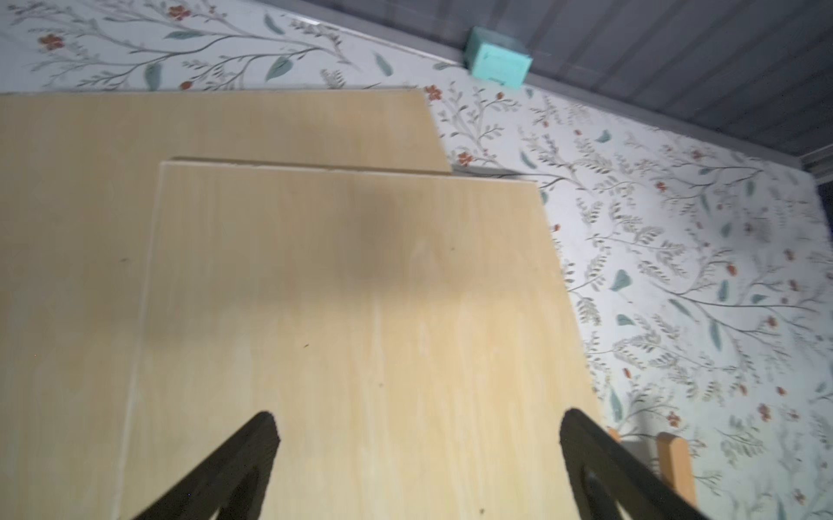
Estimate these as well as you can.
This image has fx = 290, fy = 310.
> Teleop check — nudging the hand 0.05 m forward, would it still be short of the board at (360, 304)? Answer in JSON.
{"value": true}
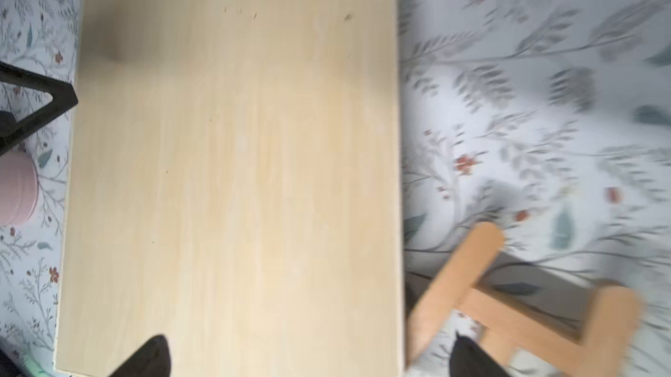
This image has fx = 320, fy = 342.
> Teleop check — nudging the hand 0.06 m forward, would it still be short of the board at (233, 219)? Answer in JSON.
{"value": true}
